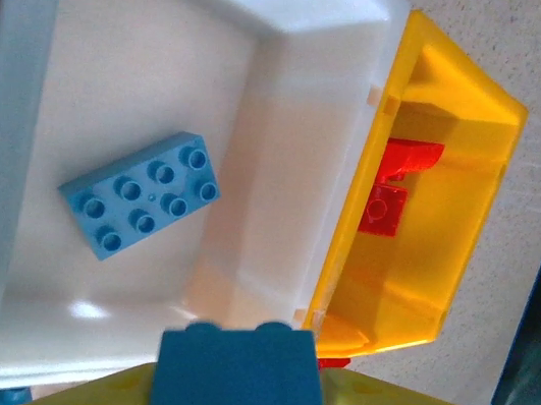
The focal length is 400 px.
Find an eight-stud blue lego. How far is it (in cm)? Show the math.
Position in the image: (141, 195)
Opposite edges: (78, 225), (209, 157)
Span in pixels = √((209 - 78)² + (225 - 157)²) = 148 px
Real span ≈ 6.2 cm
Distance = focal length × real span / span in pixels = 400 × 6.2 / 148 = 16.8 cm
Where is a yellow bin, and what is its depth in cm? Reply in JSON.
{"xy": [463, 251], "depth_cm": 22.6}
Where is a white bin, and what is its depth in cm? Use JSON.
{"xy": [4, 200], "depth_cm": 9.2}
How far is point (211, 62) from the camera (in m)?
0.19
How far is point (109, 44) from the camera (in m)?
0.16
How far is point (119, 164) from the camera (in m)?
0.17
